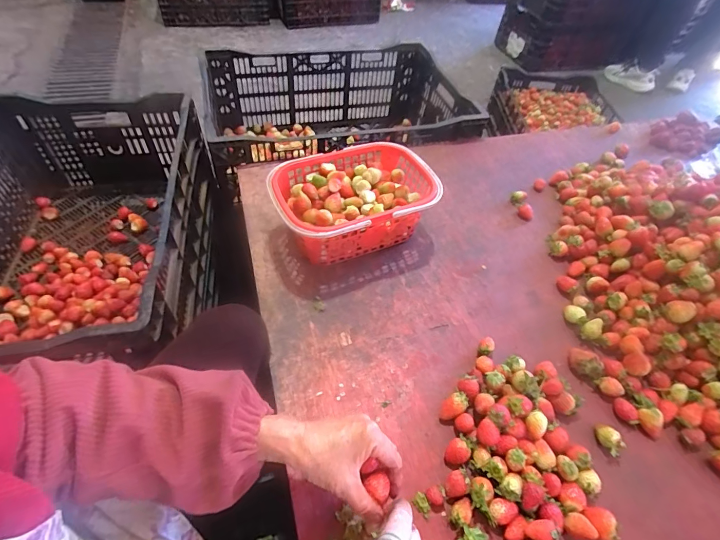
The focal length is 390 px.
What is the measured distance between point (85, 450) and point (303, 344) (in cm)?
25.5

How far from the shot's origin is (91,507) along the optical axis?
0.357 m

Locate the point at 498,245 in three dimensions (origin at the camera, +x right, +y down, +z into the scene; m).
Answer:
(0.232, -0.042, 0.648)

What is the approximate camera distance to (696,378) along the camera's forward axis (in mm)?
482

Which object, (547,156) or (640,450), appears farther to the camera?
(547,156)

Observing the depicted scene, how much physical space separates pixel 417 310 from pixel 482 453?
20.0 centimetres

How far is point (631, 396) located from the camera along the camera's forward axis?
0.482 m

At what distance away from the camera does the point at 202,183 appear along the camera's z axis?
852mm

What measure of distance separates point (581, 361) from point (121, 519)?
0.536 meters

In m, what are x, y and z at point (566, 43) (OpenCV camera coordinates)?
(0.966, -1.057, 1.809)

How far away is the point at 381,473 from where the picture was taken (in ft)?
1.181

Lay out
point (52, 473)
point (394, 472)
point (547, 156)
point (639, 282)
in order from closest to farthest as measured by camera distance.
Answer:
1. point (52, 473)
2. point (394, 472)
3. point (639, 282)
4. point (547, 156)

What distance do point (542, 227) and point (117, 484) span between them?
2.229 ft

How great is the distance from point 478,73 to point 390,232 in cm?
172.4

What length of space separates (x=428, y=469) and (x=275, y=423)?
0.191 m

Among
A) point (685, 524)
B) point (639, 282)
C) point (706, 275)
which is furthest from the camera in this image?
point (639, 282)

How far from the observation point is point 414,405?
1.536ft

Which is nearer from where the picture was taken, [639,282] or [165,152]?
[639,282]

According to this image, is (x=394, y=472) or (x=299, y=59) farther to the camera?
(x=299, y=59)

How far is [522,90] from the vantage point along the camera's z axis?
4.765 feet

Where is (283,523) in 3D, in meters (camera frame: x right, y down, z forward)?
(-0.126, 0.419, 0.639)

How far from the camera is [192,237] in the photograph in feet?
2.430

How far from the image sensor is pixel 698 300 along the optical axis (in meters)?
0.503
